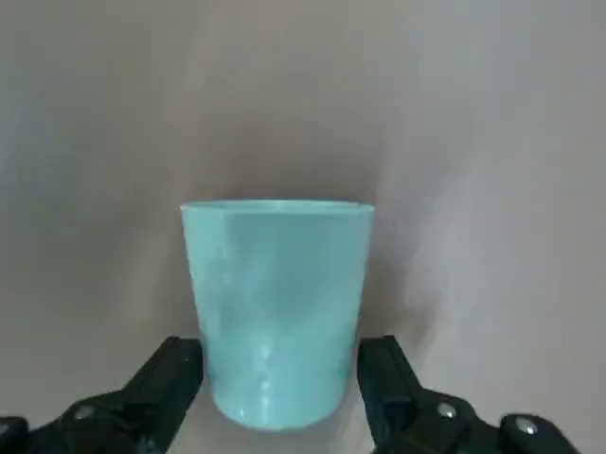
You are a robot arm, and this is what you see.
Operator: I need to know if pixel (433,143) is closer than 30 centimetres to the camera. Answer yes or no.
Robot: Yes
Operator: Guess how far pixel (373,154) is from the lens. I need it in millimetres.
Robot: The camera is 179 millimetres from pixel (373,154).
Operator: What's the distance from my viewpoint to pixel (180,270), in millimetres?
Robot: About 186 millimetres from the camera.
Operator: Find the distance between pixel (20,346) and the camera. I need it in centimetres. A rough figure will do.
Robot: Its depth is about 19 centimetres.
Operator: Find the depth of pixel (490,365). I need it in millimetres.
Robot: It's about 176 millimetres away.
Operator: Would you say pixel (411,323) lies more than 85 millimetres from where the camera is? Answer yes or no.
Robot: Yes
